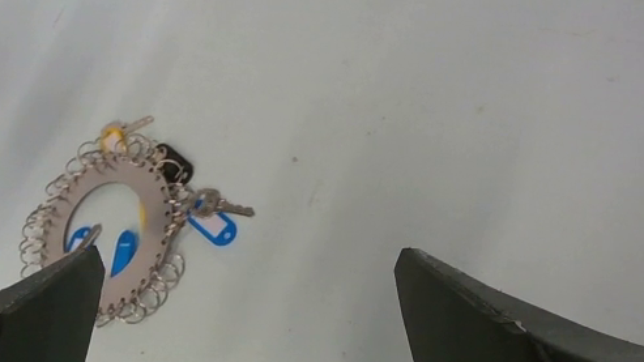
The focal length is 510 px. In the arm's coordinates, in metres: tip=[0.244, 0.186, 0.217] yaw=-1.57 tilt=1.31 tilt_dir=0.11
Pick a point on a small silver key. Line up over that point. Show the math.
Small silver key: pixel (213, 204)
Spot straight below the gripper: (378, 343)
Offset right in the picture: about -0.116 m
Offset up in the picture: about 0.110 m
Picture right, in the arm's axes = (cos(yaw), sin(yaw)) = (cos(-1.57), sin(-1.57)) = (0.001, -1.000)
Picture up, in the arm's axes = (-sin(yaw), cos(yaw)) = (1.000, 0.001)
Move = offset right * picture right + offset up * picture up = -0.116 * (0.001, -1.000) + 0.110 * (1.000, 0.001) = (0.110, 0.116) m
Goal = tip + move = (0.244, 0.186) + (0.110, 0.116) = (0.354, 0.302) m
Length of the move = sqrt(0.110^2 + 0.116^2) = 0.160 m
Lined up already (within 0.02 m)? 0.160 >= 0.02, so no
